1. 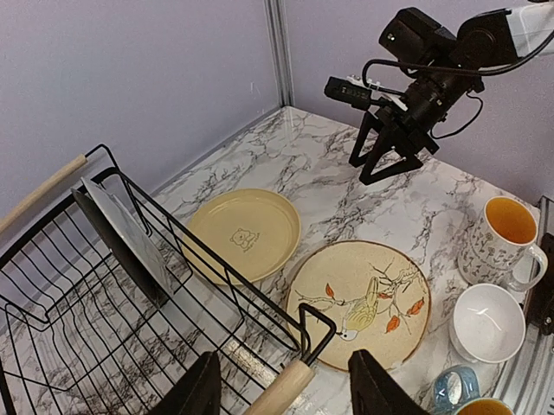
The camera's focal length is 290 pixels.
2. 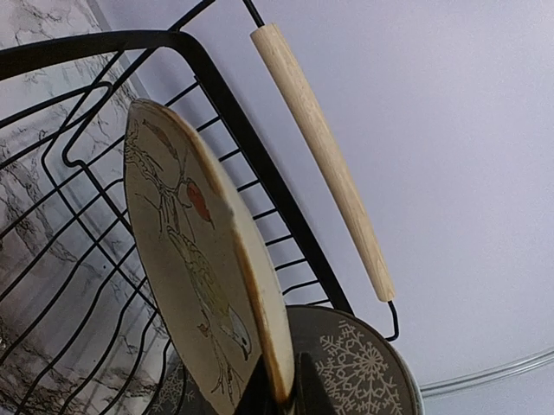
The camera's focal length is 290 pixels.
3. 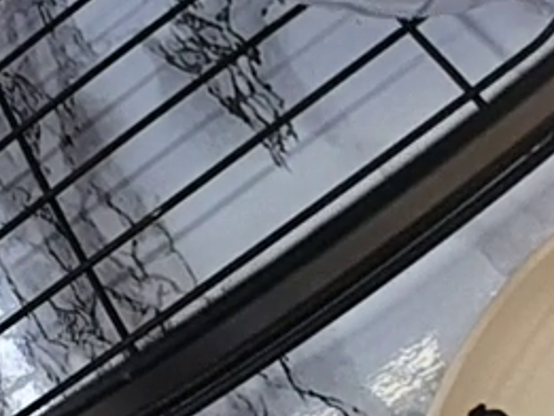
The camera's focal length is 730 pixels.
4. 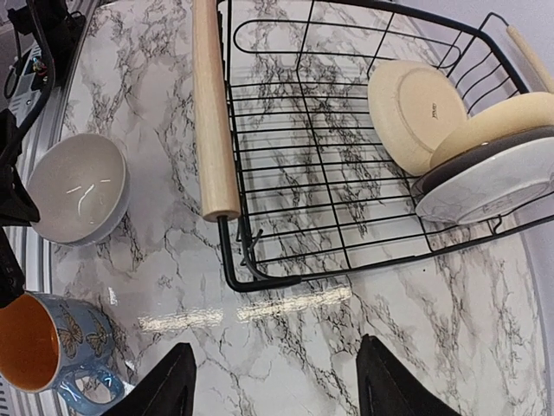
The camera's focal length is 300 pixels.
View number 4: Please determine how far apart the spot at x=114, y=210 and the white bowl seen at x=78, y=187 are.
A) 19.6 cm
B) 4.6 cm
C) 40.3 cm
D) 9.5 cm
D)

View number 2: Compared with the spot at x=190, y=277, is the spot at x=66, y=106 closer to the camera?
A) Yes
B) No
B)

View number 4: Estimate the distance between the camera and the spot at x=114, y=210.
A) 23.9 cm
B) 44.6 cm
A)

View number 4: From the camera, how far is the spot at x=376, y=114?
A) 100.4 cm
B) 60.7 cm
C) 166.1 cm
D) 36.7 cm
D)

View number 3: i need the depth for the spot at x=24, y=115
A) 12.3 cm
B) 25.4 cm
B)

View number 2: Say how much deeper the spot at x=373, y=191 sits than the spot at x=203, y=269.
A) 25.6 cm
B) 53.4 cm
A)

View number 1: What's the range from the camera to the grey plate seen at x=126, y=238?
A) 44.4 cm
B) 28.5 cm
B)

